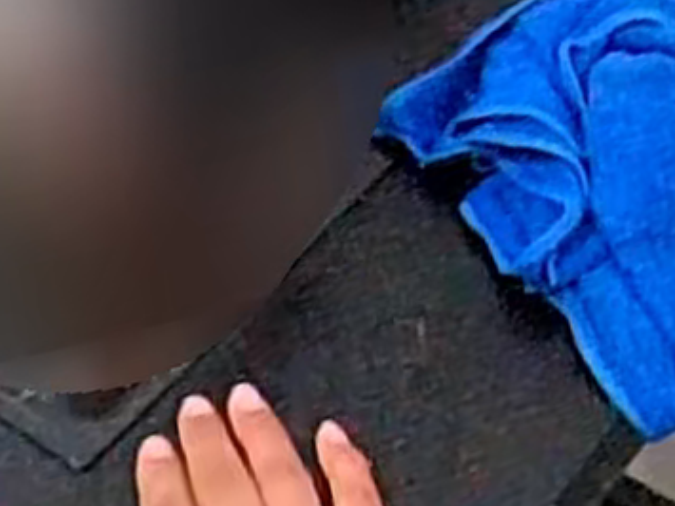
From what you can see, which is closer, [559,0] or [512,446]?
[512,446]

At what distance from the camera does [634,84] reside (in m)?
0.578

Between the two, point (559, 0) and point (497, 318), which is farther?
point (559, 0)

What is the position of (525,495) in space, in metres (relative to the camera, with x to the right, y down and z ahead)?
(0.068, 0.087, 0.528)

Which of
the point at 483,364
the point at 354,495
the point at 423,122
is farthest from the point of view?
the point at 423,122

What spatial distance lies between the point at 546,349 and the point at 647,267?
48 millimetres

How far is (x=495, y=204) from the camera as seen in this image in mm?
577

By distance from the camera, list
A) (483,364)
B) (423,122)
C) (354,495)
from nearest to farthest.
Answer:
(354,495)
(483,364)
(423,122)

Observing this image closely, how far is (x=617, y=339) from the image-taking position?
1.742 feet

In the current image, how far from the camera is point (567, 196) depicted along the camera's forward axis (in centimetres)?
55.9

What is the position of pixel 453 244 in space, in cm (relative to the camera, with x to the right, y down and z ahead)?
(4.6, -0.3, 58.0)

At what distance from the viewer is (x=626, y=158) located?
1.815 feet

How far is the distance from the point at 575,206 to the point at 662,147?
0.040 m

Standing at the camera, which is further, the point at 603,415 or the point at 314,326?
the point at 314,326

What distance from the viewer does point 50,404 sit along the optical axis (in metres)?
0.554

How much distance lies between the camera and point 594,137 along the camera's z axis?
1.843ft

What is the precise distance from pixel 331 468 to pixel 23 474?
0.369 feet

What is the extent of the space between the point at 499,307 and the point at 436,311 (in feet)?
0.083

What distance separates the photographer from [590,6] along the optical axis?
0.616 metres

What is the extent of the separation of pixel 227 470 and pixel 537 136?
17.8cm

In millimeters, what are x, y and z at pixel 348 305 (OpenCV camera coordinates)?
(5, 21, 582)

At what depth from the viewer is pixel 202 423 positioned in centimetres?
52.6

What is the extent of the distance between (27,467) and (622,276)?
0.227 m
